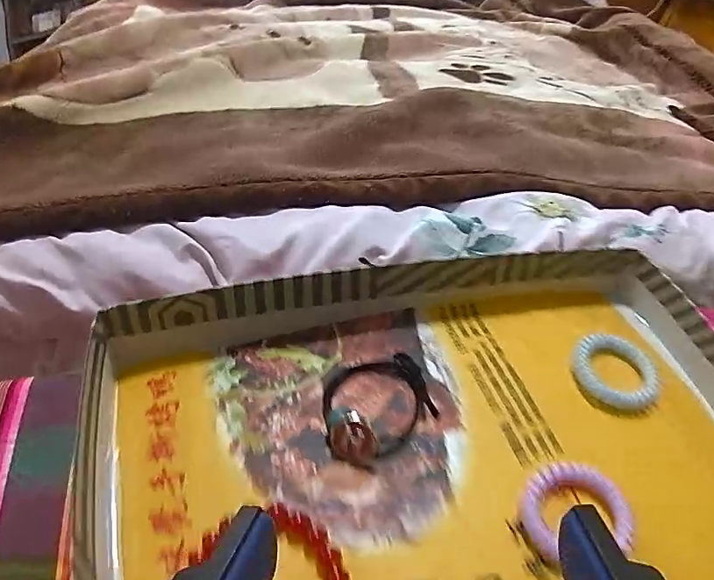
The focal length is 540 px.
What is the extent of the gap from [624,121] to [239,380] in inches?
32.43

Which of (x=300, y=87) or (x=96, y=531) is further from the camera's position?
(x=300, y=87)

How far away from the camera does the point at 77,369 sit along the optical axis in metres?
0.451

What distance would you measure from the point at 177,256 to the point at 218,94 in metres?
0.370

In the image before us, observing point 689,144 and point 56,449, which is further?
point 689,144

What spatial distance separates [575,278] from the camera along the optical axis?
1.043ft

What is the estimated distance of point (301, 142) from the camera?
1.947ft

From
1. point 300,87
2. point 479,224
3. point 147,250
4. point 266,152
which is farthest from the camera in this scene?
point 300,87

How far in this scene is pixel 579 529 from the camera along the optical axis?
3.79 inches

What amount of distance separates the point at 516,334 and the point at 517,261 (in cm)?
4.4

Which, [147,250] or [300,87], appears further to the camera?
[300,87]

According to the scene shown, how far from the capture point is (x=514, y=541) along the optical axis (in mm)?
193

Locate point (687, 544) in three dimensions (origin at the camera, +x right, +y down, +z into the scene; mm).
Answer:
(148, 111, 189)

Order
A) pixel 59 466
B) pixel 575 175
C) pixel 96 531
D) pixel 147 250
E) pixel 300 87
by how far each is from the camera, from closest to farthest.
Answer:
pixel 96 531
pixel 59 466
pixel 147 250
pixel 575 175
pixel 300 87

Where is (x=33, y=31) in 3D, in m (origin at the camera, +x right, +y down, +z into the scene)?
(-1.377, -1.137, 1.791)

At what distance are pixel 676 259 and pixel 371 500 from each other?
0.449 metres

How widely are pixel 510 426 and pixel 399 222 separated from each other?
0.272m

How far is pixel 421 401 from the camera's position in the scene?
25.0 cm

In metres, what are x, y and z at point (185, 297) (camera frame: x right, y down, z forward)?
(-0.086, 0.002, 0.263)

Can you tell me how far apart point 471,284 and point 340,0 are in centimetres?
151.1

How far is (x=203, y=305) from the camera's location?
26.7cm

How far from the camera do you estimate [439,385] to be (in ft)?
0.852

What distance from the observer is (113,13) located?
1196 millimetres
